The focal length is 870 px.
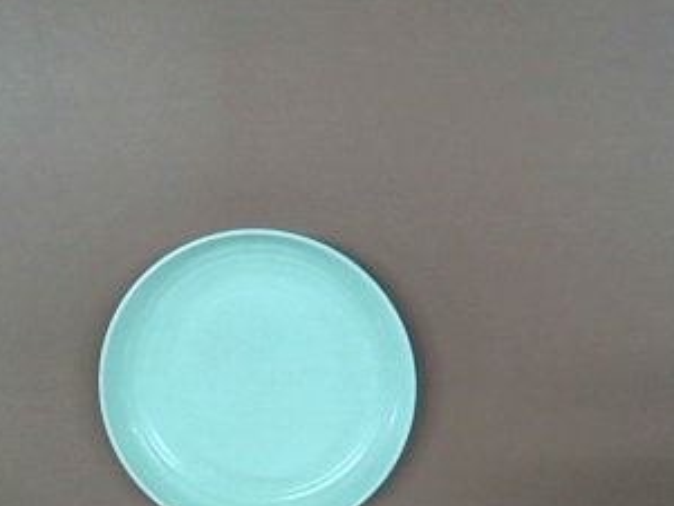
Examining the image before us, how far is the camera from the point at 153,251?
1.832 ft

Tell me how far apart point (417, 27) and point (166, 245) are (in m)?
0.208

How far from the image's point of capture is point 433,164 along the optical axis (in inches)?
21.57

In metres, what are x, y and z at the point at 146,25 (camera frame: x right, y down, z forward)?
(-0.118, -0.141, 0.549)

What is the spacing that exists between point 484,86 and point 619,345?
0.610ft

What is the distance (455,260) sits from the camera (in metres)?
0.551

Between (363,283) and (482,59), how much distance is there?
0.157 meters

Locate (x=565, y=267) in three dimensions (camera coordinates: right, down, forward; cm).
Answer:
(14.5, 1.0, 54.9)

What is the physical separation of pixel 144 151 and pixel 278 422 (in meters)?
0.193

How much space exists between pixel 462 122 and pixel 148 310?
22.9cm

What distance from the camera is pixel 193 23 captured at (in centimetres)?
54.8

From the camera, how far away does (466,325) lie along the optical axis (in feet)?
1.817

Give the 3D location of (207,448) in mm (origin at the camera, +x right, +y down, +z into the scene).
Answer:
(-84, 128, 560)

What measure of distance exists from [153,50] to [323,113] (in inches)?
4.45

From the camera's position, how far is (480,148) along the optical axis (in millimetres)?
546

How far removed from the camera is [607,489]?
0.557m

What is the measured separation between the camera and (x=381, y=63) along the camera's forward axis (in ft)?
1.787

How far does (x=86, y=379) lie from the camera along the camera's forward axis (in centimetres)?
56.6
